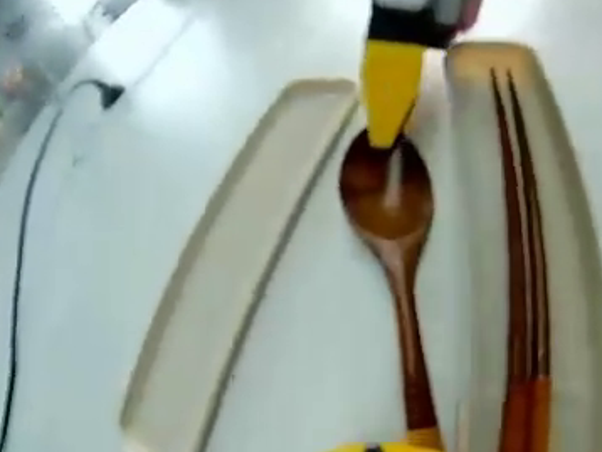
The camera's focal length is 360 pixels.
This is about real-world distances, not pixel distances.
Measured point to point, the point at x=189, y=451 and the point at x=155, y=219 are 14.3 cm apart.
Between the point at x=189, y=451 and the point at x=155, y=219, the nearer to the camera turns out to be the point at x=189, y=451.
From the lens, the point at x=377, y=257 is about 14.5 cm away.
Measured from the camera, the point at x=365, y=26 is 25.3 cm away.
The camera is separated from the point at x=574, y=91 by 15.2 cm.
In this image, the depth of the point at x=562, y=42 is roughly 17.7 cm.
